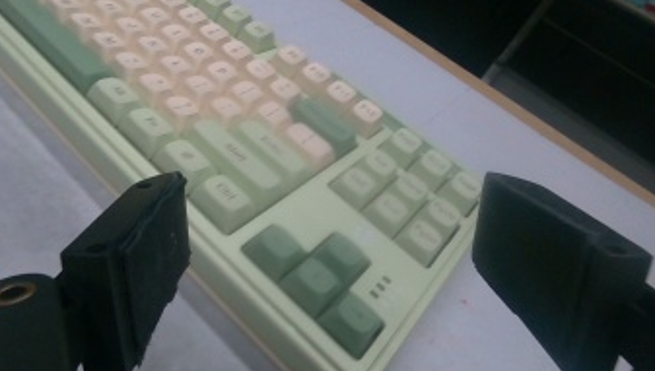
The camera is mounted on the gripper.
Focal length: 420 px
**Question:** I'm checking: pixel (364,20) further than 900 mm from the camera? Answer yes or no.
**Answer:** no

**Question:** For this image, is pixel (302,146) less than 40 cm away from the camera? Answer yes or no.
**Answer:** yes

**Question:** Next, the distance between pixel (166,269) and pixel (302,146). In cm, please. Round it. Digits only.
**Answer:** 12

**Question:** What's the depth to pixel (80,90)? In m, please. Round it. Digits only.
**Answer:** 0.18

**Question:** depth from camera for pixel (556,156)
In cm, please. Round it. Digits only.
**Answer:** 39

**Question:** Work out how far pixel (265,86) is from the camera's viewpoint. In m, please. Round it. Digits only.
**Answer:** 0.23

